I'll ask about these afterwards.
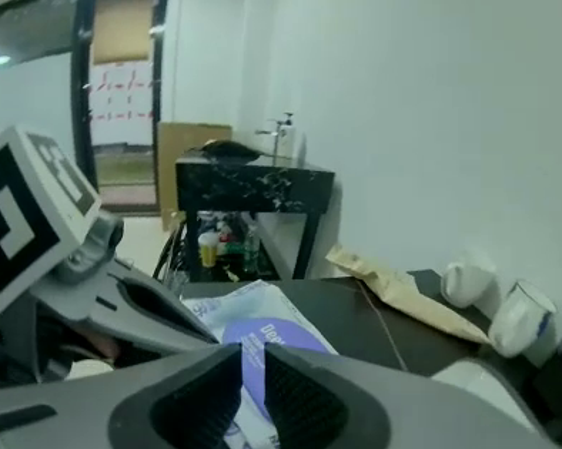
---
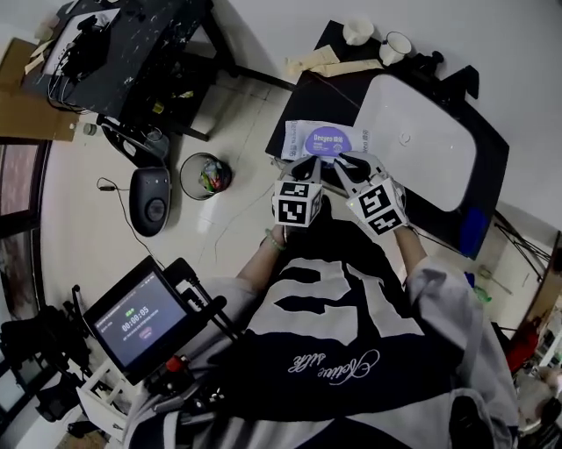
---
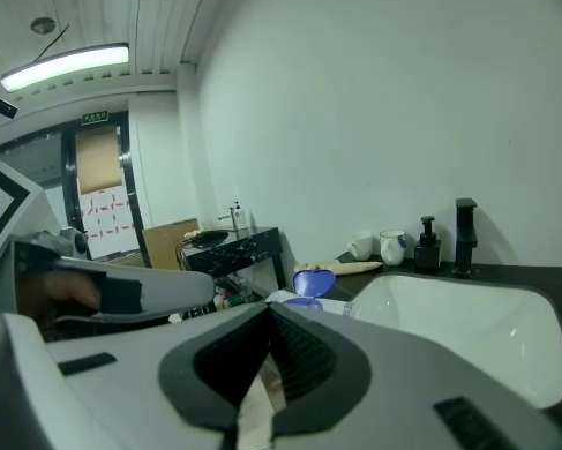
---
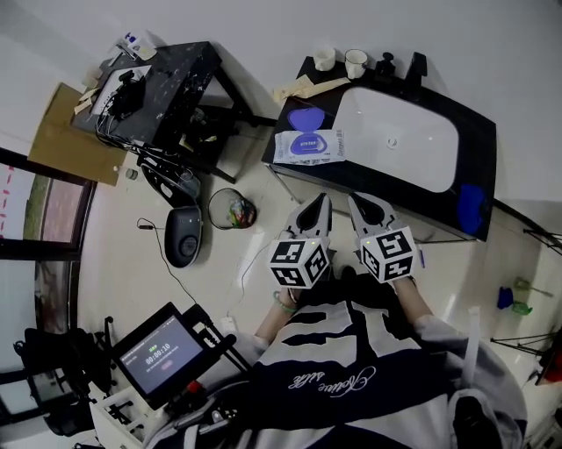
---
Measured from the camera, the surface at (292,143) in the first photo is 938 millimetres away.
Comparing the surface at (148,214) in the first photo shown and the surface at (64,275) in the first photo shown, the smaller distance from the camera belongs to the surface at (64,275) in the first photo shown.
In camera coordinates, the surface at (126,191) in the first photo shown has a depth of 1904 millimetres.
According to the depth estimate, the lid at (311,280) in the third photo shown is 417 millimetres from the camera.
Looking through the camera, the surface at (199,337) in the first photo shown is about 134 millimetres away.
